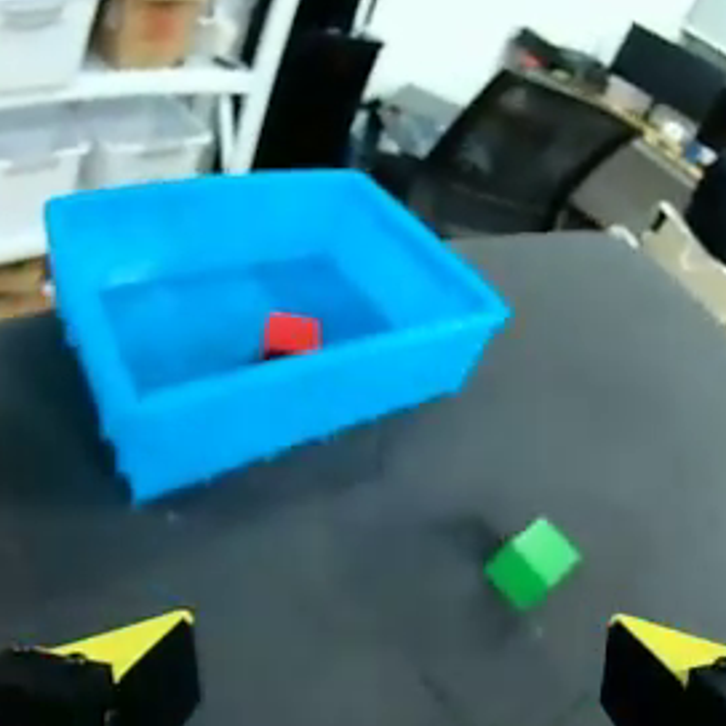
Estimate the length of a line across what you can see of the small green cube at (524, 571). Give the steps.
Physical size: about 4.2 cm
Edges: (503, 593), (561, 535)
Size in pixels = sqrt((561 - 503)^2 + (593 - 535)^2) = 82 px
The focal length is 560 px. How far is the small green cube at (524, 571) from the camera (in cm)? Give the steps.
Depth = focal length * physical size / size in pixels = 560 * 4.2 / 82 = 28.7 cm
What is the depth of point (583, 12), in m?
2.086
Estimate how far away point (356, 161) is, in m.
1.726
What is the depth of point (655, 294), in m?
0.649
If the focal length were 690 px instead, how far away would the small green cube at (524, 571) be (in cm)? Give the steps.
Depth = focal length * physical size / size in pixels = 690 * 4.2 / 82 = 35.3 cm
